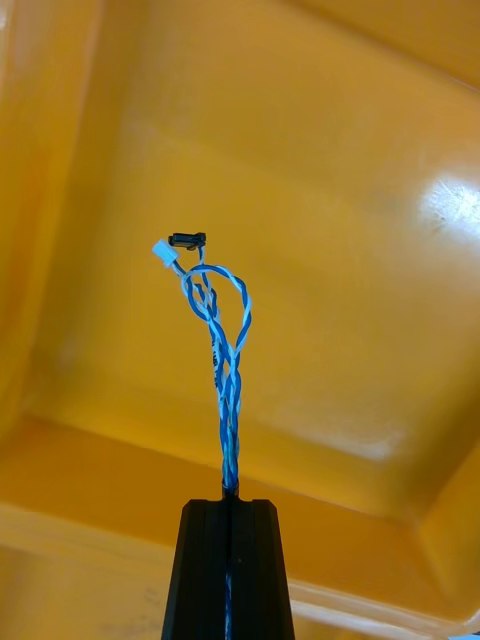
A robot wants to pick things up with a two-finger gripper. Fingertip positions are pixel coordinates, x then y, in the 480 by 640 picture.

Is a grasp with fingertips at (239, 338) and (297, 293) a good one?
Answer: No

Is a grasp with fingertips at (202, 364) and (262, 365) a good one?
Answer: Yes

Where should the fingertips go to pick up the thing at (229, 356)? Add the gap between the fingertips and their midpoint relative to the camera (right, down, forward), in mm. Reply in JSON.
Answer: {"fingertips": [[198, 332], [262, 344]], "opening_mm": 35, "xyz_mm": [0, 10, 216]}

